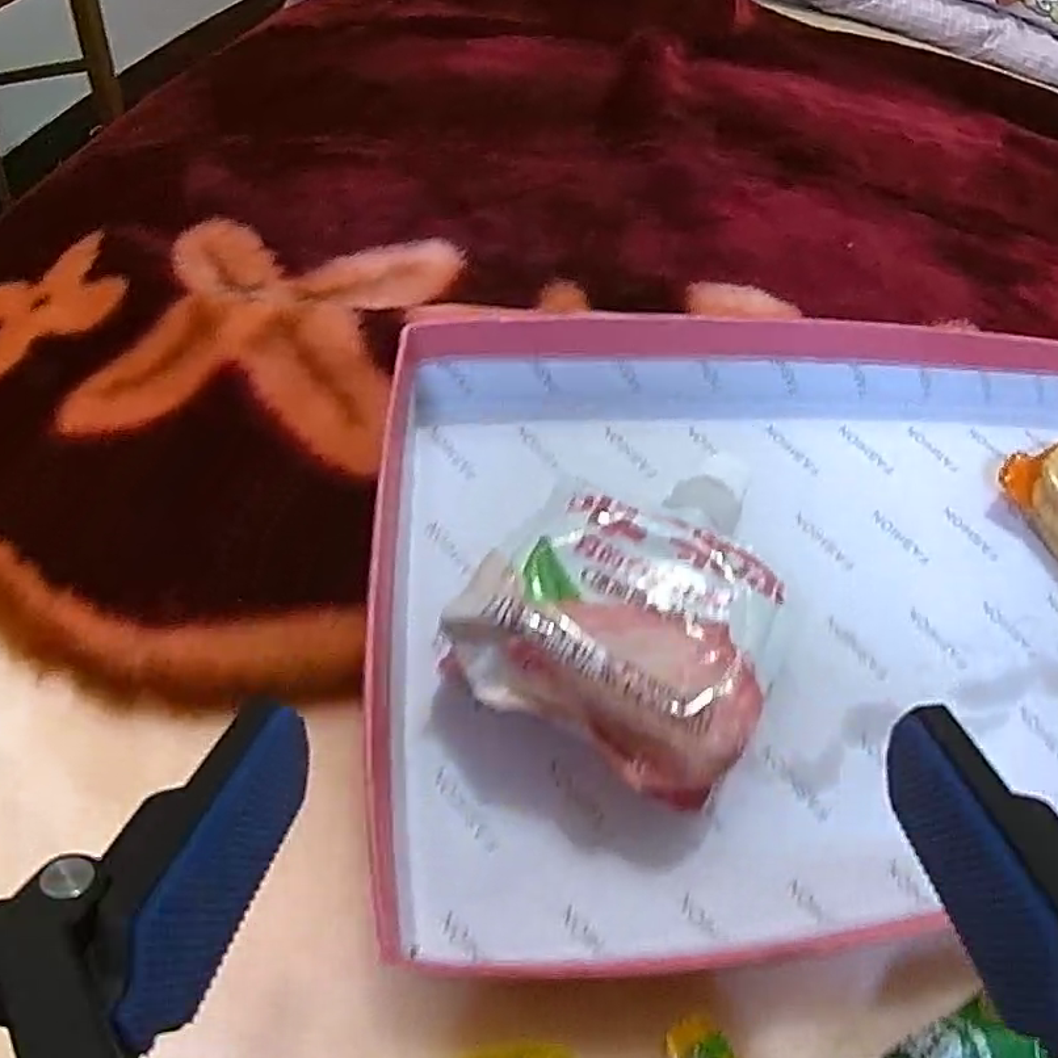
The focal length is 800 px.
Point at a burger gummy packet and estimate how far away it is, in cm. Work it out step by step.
Location: (614, 621)
Edge pixels: (518, 531), (772, 674)
Size in pixels = sqrt((772 - 518)^2 + (674 - 531)^2) = 291 px
Actual size ≈ 6.5 cm
Depth = focal length * actual size / size in pixels = 800 * 6.5 / 291 = 17.9 cm
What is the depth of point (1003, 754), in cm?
19.2
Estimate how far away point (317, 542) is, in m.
0.217
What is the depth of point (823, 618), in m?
0.216
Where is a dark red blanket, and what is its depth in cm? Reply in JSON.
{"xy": [126, 419], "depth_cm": 23.8}
